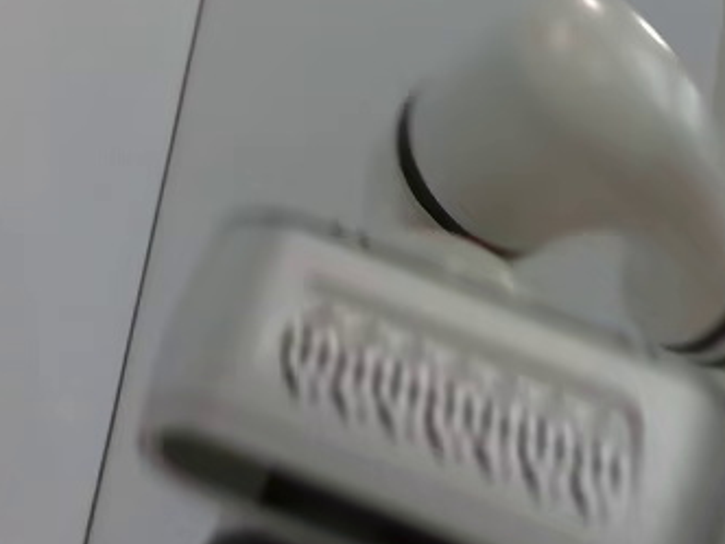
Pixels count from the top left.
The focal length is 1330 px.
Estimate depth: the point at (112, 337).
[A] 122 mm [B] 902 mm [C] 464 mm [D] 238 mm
B
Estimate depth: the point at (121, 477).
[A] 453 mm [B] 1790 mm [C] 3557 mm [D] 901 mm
D
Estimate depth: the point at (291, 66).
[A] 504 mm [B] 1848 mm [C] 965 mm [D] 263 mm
C
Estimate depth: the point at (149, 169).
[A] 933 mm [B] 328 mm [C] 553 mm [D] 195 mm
A
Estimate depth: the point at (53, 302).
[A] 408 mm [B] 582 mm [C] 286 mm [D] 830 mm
D
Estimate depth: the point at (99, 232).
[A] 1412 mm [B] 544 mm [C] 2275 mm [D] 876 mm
D
